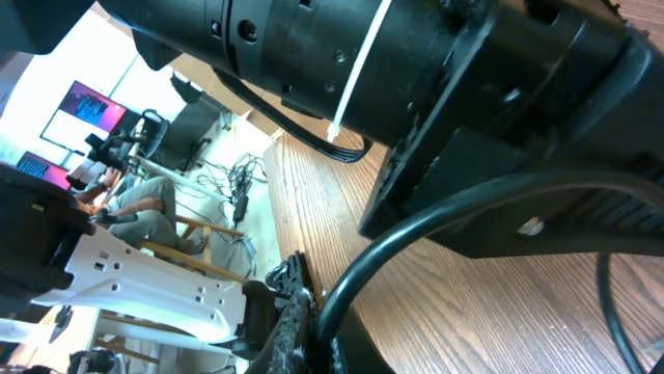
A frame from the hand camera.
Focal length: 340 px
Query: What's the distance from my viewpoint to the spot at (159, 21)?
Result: ~9.4 cm
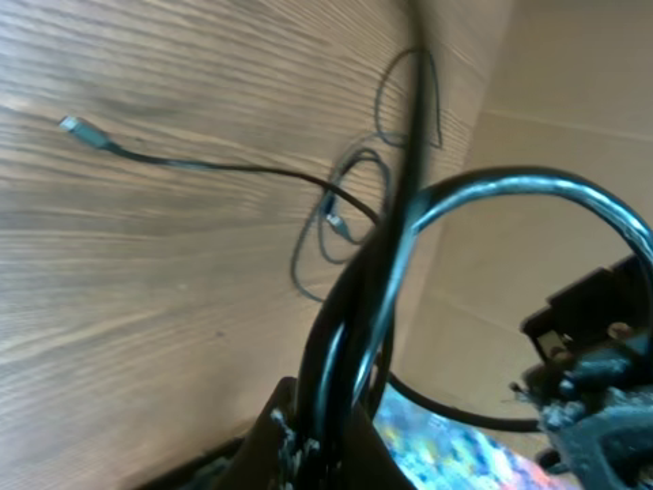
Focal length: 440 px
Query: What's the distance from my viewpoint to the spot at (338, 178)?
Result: ~55.3 cm
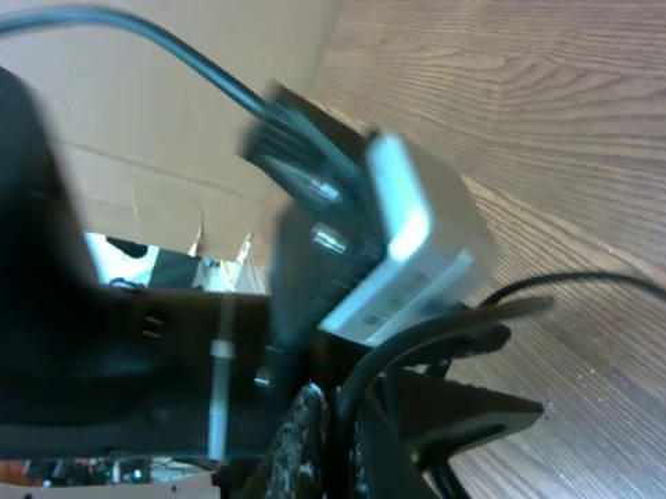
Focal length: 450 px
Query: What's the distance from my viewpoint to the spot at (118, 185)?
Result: ~81.9 cm
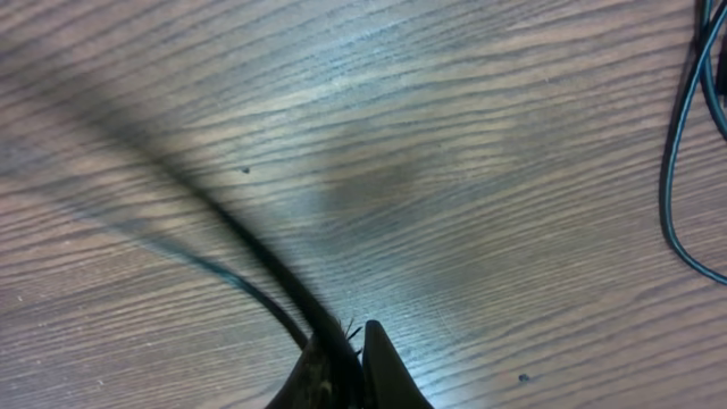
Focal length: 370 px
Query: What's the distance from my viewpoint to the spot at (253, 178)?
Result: ~20.4 cm
